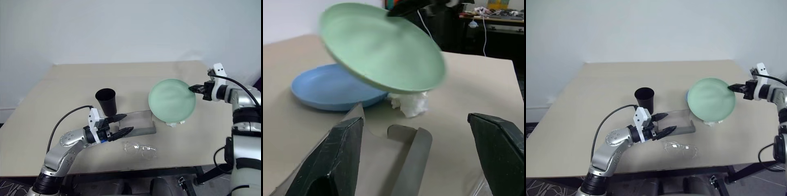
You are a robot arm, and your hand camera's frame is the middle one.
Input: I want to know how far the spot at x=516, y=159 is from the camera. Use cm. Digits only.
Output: 6.3
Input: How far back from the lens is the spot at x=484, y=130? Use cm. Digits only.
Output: 8.7
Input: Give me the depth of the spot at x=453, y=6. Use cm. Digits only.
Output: 28.8
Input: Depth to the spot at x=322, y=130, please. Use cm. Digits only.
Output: 26.3
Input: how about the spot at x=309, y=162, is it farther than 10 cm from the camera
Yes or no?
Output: no
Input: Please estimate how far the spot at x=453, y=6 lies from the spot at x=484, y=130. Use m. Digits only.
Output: 0.255
